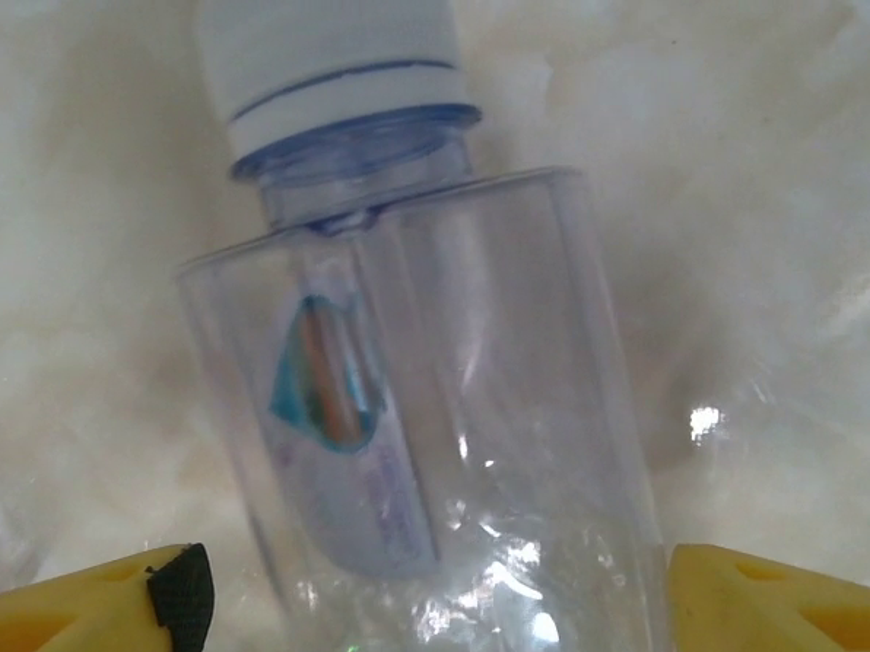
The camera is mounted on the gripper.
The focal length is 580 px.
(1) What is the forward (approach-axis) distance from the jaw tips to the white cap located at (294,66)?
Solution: 2.8 centimeters.
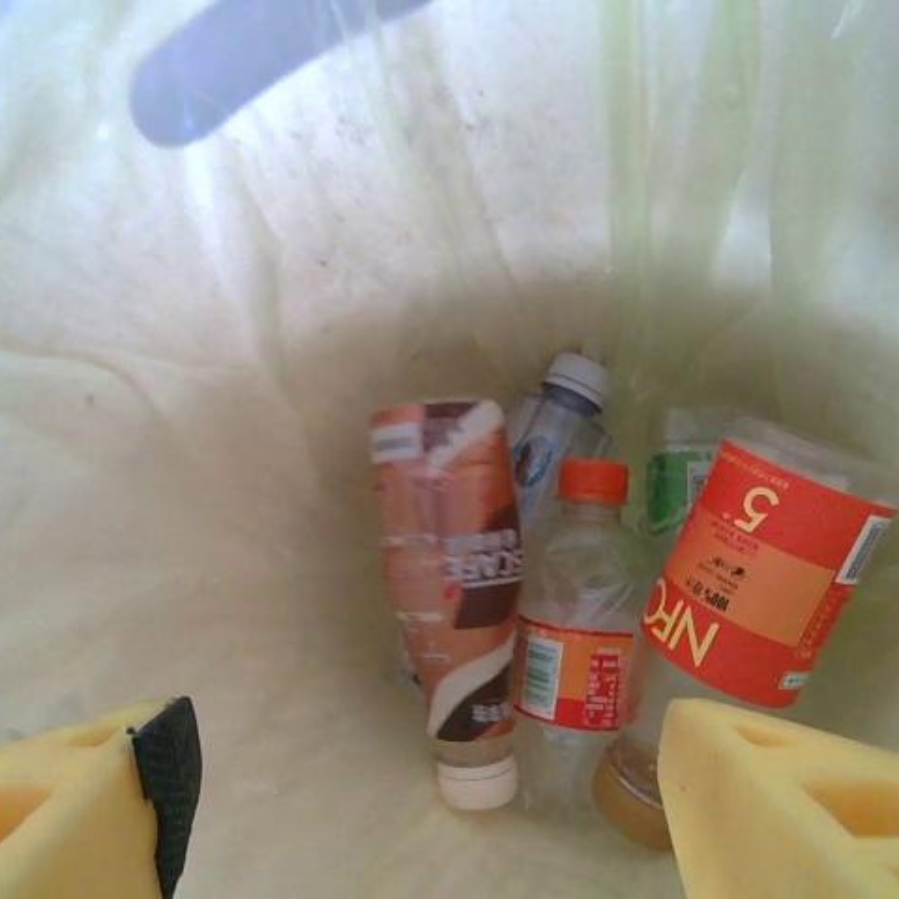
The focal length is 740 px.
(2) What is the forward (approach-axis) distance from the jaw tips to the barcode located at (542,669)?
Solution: 16.5 centimeters.
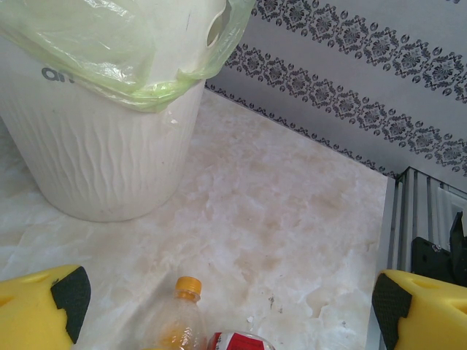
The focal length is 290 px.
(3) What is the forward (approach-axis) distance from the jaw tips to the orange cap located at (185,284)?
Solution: 16.8 centimeters.
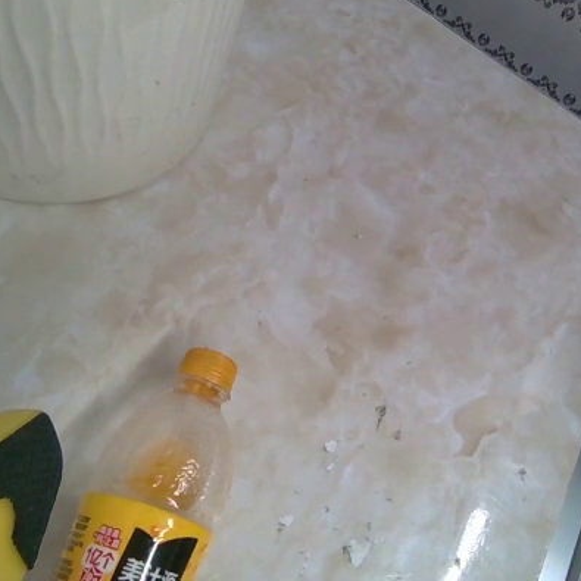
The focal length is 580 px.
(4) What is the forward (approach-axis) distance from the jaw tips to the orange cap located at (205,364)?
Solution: 16.9 centimeters.
